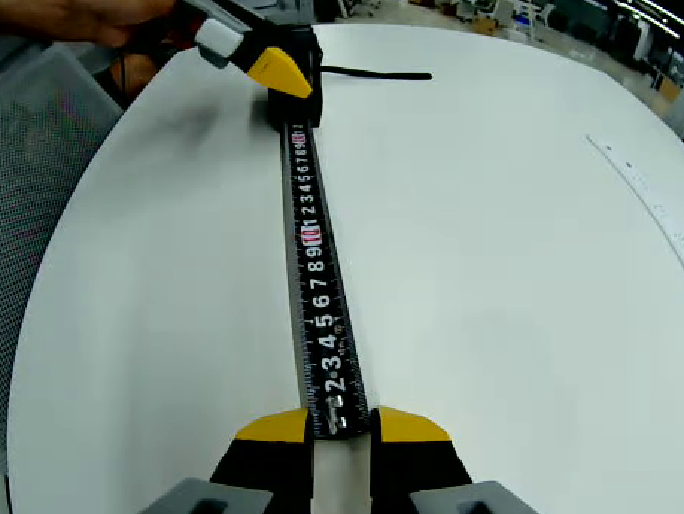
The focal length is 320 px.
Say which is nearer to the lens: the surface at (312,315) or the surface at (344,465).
surface at (344,465)
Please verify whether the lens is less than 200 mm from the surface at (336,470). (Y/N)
Y
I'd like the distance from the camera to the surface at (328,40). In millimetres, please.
430
